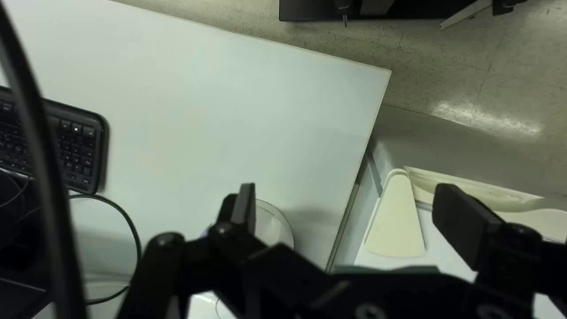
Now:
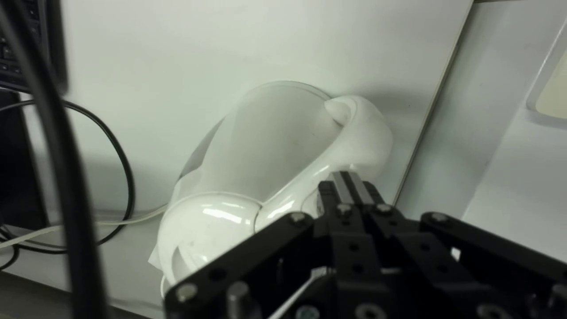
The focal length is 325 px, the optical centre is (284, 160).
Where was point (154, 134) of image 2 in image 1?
[161, 223]
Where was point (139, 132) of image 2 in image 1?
[150, 221]
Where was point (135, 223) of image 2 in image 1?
hidden
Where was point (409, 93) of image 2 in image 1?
[327, 213]
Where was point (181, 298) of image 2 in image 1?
on the gripper
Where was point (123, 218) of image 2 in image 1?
[129, 280]
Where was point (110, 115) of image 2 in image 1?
[131, 208]
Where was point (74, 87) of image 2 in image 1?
[109, 188]
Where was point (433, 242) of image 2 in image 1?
on the gripper
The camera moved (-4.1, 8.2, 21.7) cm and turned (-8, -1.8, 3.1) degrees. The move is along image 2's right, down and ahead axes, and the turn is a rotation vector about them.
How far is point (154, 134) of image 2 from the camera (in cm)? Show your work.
Same point in image 1: (161, 223)
Lens distortion: small
With the camera's turn undone = (161, 223) rotated by (8, 1.8, -3.1) degrees = (177, 183)
Parallax in y = 183 - 134 = 49 px
Pixels from centre = 183 - 160 = 23 px
Depth = (focal length × move down - pixels from centre × move ahead) / parallax = (325 × 8.2 - 23 × 21.7) / 49 = (2665 - 499.1) / 49 = 2165.9 / 49 = 44.2 cm
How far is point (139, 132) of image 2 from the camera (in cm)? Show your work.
Same point in image 1: (150, 221)
Lens distortion: small
With the camera's turn undone = (150, 221) rotated by (8, 1.8, -3.1) degrees = (166, 181)
Parallax in y = 181 - 132 = 49 px
Pixels from centre = 181 - 160 = 21 px
Depth = (focal length × move down - pixels from centre × move ahead) / parallax = (325 × 8.2 - 21 × 21.7) / 49 = (2665 - 455.7) / 49 = 2209.3 / 49 = 45.1 cm
